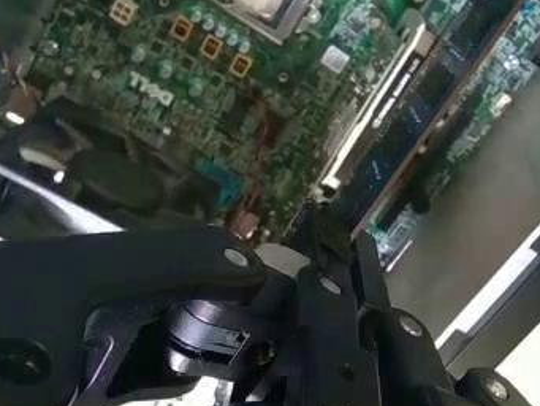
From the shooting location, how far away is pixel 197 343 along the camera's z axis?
105 mm

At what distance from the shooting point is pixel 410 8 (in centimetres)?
35.0

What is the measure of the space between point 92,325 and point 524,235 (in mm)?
198

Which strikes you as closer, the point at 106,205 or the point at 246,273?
the point at 246,273

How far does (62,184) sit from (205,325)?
0.17m

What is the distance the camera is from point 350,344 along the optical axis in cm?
10.0

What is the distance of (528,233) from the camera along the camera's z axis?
23.8cm

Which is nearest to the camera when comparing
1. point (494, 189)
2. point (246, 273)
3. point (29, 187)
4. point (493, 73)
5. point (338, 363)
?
point (338, 363)

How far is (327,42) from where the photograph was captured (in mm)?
359

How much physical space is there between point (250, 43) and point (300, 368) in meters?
0.29

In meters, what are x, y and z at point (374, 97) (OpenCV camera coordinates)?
(0.050, -0.049, 0.300)

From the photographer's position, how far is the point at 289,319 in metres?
0.11

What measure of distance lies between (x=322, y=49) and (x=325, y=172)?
0.08m

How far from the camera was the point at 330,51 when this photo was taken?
36.1 centimetres

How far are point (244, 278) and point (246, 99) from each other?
0.897 feet

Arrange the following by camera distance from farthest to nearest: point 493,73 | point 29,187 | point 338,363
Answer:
point 493,73
point 29,187
point 338,363

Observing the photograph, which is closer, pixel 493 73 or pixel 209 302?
pixel 209 302

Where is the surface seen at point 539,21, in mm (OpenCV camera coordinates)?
(149, -100, 347)

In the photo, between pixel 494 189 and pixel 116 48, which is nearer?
pixel 494 189

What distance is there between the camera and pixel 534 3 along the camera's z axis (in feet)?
1.13

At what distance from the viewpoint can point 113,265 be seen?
0.306 ft

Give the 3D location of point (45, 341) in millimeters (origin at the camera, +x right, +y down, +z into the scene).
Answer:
(-26, 16, 73)

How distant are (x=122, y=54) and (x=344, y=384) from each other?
1.040ft
